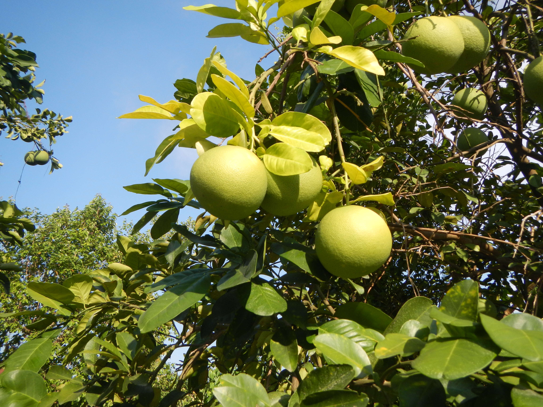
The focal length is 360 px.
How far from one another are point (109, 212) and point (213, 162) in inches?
467

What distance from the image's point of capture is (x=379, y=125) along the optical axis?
190cm

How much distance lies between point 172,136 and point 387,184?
3.96ft

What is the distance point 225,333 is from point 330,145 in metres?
0.71

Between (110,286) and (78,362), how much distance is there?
797 centimetres

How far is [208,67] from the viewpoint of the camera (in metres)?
0.84

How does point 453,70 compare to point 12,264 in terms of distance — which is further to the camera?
point 12,264

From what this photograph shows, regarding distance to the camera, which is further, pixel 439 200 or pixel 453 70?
pixel 439 200

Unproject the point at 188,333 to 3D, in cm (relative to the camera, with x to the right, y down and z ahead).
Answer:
(-42, 66, 181)

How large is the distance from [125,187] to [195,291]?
0.50 metres

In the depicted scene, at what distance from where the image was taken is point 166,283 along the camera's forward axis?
884 millimetres

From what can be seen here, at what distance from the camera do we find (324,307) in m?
1.10

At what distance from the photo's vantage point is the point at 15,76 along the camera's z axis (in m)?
3.52

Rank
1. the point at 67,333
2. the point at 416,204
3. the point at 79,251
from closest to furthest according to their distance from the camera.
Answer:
the point at 416,204 → the point at 67,333 → the point at 79,251

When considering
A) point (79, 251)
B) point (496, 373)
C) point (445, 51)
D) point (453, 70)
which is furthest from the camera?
point (79, 251)

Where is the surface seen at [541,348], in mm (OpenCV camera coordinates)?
(311, 167, 411)

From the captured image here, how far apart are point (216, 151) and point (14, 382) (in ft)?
2.57

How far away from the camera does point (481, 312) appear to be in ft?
2.12

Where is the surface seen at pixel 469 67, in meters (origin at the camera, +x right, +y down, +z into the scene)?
(0.79, -0.54, 1.42)

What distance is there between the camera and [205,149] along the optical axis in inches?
33.1

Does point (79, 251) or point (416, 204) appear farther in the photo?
point (79, 251)

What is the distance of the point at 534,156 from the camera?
1.55 metres

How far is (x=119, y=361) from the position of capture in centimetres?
131
